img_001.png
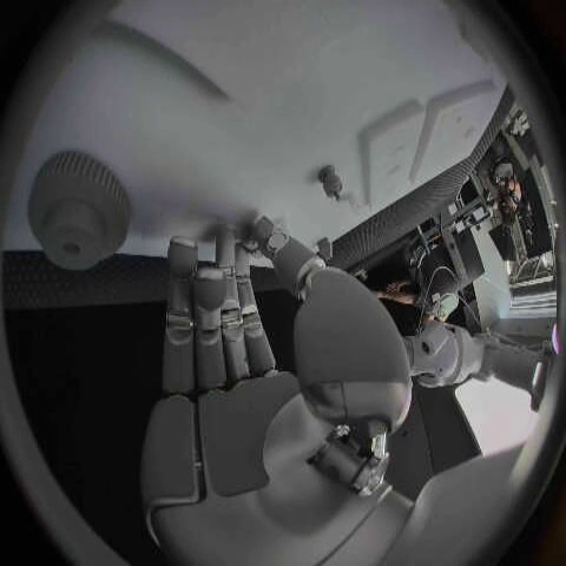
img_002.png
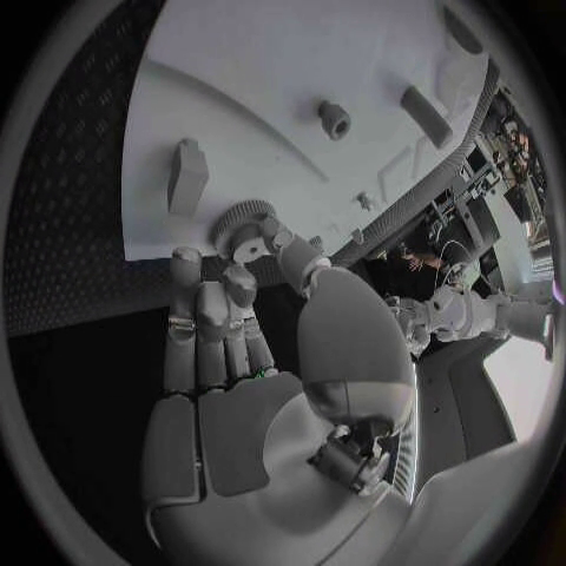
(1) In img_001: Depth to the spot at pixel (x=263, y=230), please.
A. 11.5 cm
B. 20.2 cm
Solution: A
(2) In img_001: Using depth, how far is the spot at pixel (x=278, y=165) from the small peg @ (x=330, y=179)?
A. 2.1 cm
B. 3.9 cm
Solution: B
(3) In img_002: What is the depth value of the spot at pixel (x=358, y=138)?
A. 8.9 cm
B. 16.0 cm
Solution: A
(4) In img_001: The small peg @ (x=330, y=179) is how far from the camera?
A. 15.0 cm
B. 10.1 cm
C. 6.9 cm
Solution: B
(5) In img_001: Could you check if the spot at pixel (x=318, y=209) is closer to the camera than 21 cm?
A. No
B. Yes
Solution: B
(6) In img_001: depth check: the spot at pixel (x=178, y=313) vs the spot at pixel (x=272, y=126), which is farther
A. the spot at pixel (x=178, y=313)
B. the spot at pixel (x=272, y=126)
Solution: A
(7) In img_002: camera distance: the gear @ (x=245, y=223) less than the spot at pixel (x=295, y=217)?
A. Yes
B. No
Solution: A
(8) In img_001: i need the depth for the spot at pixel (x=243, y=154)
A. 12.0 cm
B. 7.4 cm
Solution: B
